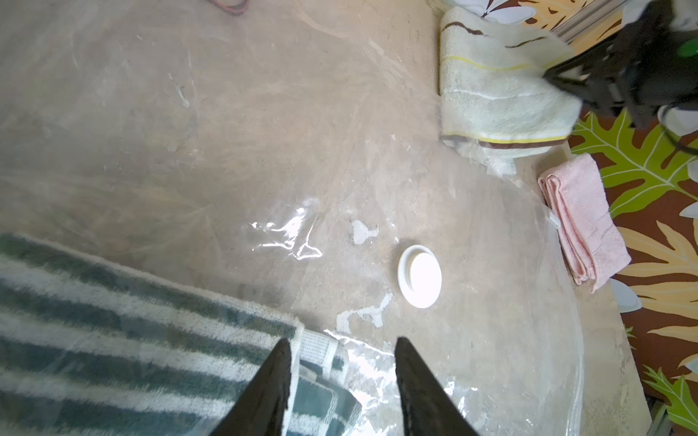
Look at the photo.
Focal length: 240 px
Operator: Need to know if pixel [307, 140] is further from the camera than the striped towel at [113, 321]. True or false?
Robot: True.
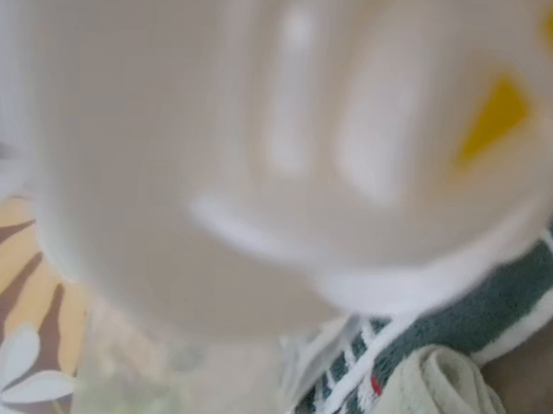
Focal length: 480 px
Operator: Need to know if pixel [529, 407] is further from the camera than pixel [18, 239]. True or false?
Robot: False.
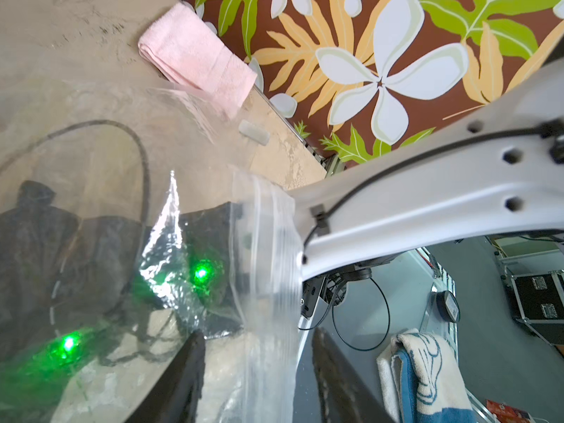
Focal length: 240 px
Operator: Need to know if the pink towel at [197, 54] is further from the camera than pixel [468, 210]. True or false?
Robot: True.
